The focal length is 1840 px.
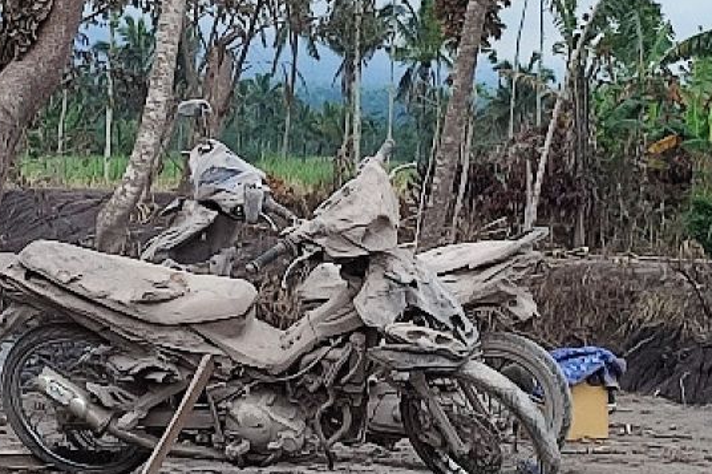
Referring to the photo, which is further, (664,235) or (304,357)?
(664,235)

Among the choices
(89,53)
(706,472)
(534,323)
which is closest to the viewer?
(706,472)

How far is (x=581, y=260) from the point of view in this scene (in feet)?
54.9

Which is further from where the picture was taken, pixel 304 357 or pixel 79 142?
pixel 79 142

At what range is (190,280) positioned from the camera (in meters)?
8.19

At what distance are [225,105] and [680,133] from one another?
6278 mm

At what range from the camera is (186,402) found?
26.0 feet

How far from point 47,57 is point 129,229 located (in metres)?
3.47

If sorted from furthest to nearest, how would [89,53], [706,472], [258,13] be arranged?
[89,53] > [258,13] > [706,472]

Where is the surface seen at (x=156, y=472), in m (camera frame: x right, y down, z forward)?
(-0.86, 1.01, 7.87)

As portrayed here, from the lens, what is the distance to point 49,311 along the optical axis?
8149 millimetres

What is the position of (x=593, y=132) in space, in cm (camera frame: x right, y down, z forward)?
(275, -122, 2153)

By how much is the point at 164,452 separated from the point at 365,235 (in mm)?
1276

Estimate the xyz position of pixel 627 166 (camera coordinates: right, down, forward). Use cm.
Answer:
(311, -81, 2130)

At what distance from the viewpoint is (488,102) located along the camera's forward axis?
122ft

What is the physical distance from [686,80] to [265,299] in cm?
1255

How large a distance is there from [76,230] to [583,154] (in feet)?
27.3

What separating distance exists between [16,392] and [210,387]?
906mm

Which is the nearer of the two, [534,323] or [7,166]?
[7,166]

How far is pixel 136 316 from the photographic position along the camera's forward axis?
7.99 meters

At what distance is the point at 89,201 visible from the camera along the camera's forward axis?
2711 cm

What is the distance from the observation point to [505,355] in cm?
924

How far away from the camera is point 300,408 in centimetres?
809
